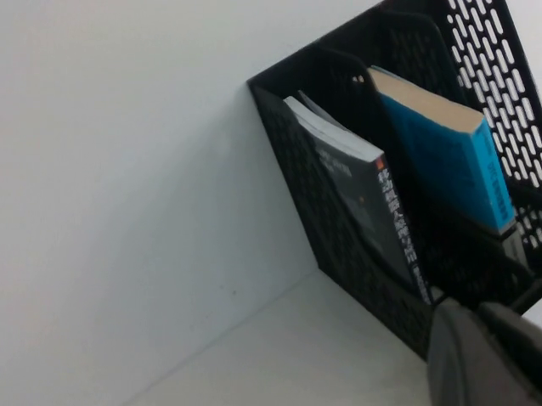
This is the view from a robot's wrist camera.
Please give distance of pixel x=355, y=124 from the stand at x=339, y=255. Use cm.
14.8 cm
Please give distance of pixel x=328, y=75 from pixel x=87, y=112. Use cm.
24.8 cm
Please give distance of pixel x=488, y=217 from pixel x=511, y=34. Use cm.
20.6 cm
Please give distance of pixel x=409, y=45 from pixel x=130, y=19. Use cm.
29.1 cm
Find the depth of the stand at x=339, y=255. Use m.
0.583 m
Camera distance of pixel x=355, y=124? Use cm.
54.8 cm
